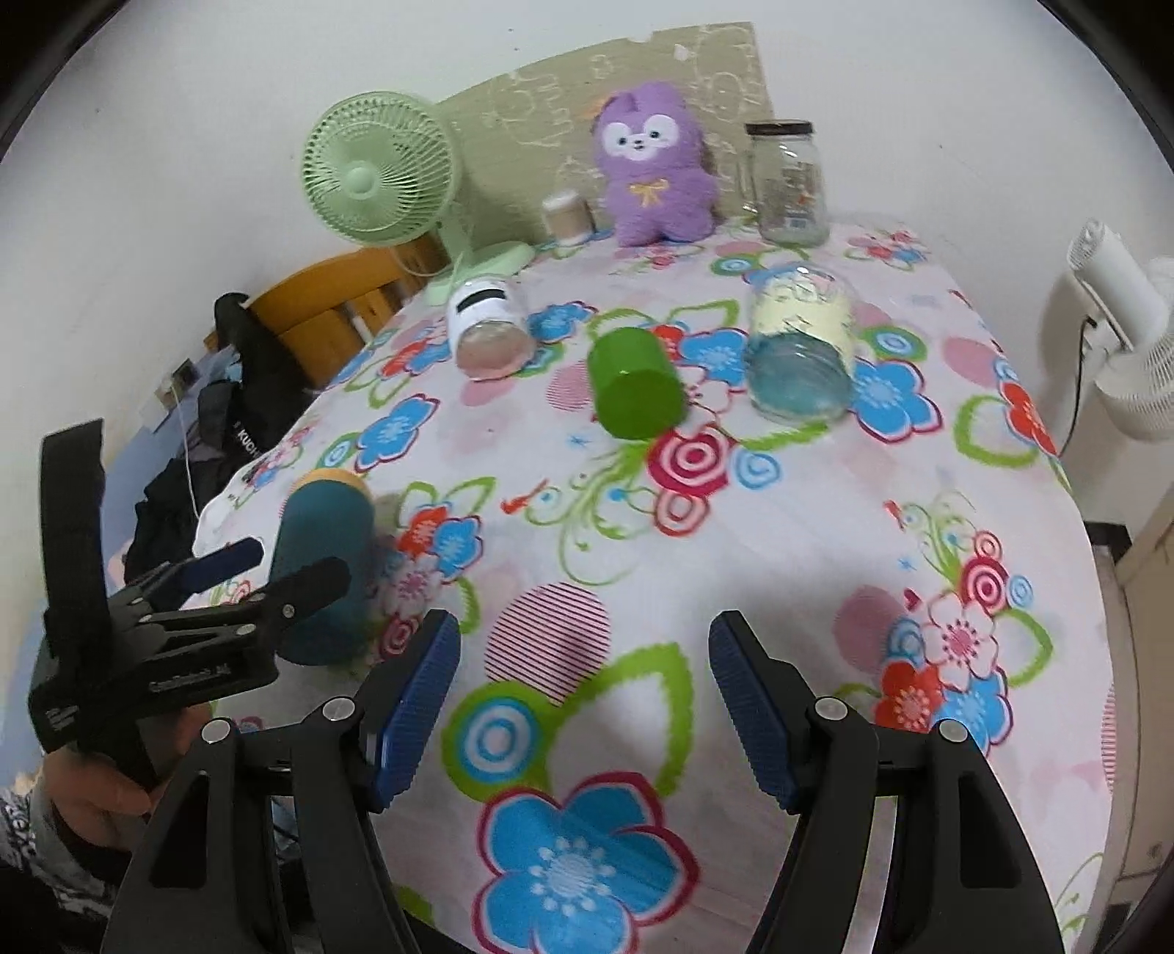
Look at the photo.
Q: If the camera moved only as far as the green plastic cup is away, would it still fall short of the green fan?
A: Yes.
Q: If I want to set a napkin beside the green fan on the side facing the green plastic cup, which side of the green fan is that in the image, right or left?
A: Right.
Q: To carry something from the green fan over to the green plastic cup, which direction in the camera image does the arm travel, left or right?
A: Right.
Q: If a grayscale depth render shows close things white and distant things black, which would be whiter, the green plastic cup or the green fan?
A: The green plastic cup.
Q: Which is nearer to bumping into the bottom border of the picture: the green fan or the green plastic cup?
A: The green plastic cup.
